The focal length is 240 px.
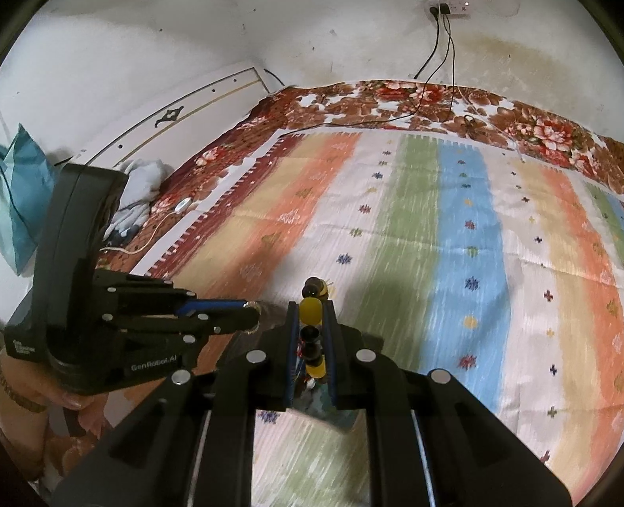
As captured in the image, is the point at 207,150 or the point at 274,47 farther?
the point at 274,47

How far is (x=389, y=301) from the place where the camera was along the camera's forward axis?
29.7 cm

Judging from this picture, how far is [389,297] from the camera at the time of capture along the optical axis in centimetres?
30.1

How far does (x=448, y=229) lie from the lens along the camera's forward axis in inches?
13.85

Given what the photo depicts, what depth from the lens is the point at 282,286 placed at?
0.342 m

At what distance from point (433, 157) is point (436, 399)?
581 millimetres

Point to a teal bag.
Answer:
[19,193]

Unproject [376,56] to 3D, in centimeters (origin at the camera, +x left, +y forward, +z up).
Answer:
(-28.0, 76.9, 85.1)

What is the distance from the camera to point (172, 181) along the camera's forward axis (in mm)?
682

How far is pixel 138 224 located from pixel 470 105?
3.790 feet

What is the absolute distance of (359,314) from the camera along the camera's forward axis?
294 millimetres

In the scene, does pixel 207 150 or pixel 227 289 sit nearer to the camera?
pixel 227 289

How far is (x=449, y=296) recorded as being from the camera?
279 mm

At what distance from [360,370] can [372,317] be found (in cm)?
22.5

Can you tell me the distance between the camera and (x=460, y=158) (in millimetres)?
483

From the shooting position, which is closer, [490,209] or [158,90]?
[490,209]

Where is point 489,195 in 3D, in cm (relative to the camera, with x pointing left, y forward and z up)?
(-35.5, 38.2, 11.6)

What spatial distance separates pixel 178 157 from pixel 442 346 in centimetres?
98.5
